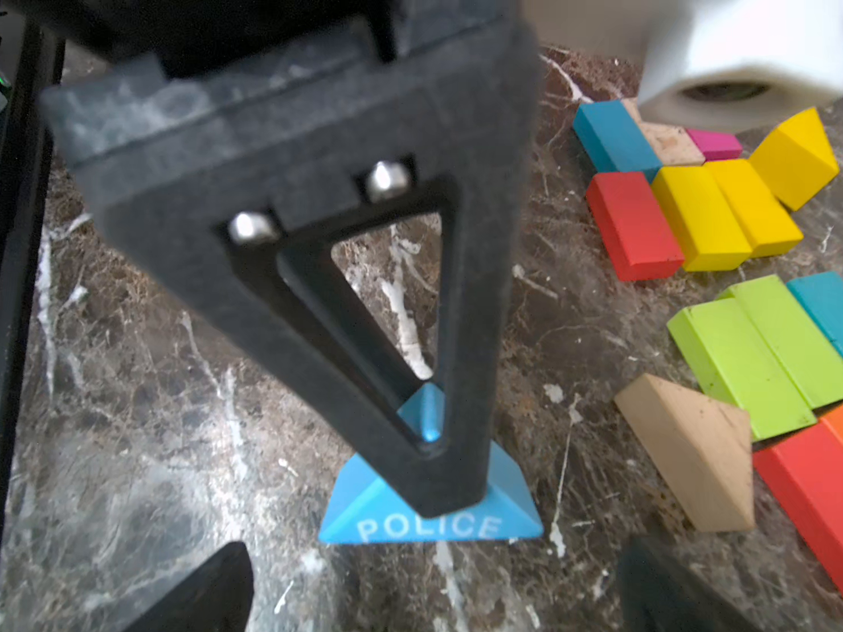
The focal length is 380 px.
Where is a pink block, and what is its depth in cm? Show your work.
Position in the image: (719, 146)
Edge pixels: (695, 144), (742, 150)
Apparent size = √((742 - 695)² + (150 - 144)²) = 47 px
Physical size ≈ 2.8 cm
Depth = focal length × physical size / apparent size = 380 × 2.8 / 47 = 22.6 cm
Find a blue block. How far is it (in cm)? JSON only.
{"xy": [369, 516], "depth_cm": 9.8}
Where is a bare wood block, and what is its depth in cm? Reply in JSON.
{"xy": [692, 433], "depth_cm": 13.9}
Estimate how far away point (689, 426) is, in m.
0.141
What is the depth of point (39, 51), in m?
0.257
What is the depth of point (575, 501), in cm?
15.4
